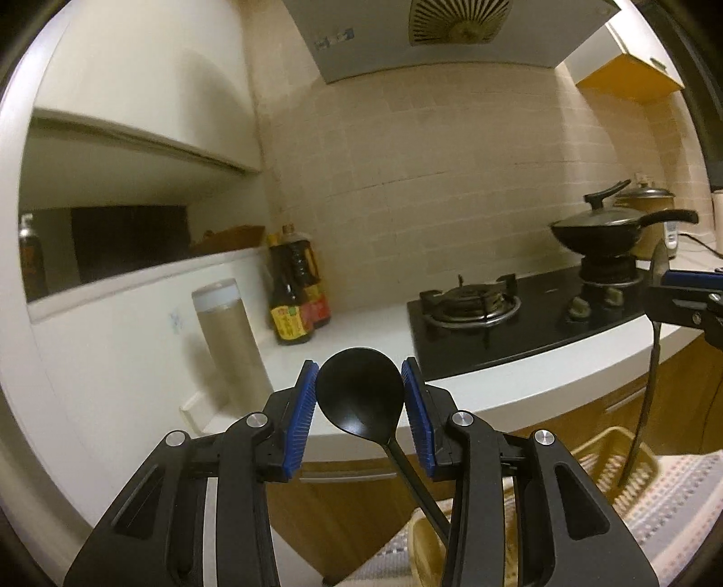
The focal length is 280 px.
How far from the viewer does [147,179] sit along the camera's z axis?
475 mm

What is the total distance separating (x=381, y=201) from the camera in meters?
0.805

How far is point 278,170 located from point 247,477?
3.017 ft

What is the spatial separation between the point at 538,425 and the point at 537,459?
1.050 feet

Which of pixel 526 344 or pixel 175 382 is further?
pixel 526 344

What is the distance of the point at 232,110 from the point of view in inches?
23.88

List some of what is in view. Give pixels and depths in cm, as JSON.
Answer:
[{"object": "black ladle", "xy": [359, 393], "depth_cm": 11.1}]

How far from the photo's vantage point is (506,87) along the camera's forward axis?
0.654 m

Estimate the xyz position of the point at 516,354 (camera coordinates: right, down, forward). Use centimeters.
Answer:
(22.7, 8.1, 36.1)

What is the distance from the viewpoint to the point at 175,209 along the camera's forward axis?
780mm

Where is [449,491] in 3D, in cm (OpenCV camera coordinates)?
(12.7, 28.0, 32.1)

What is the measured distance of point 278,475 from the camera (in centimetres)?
6.4

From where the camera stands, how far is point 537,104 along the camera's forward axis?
653 mm

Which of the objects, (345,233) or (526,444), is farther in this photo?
(345,233)

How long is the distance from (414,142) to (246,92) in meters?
0.602

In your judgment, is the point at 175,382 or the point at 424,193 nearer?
the point at 175,382

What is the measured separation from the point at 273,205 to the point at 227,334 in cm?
61.8

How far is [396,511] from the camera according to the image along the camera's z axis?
0.356 meters
